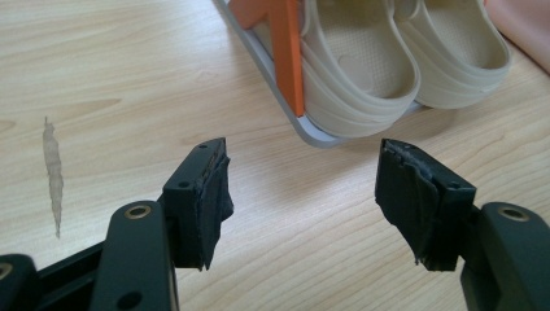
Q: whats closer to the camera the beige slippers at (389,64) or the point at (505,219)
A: The point at (505,219)
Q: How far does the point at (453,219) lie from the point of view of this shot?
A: About 7.2 centimetres
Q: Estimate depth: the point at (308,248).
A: About 20.0 centimetres
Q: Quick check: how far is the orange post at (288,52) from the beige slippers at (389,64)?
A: About 8.6 centimetres
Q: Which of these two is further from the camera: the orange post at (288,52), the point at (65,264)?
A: The orange post at (288,52)
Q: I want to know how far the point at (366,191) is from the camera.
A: About 23.0 centimetres
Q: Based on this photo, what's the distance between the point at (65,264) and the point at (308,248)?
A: About 16.2 centimetres
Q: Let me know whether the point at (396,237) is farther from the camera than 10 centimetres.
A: Yes
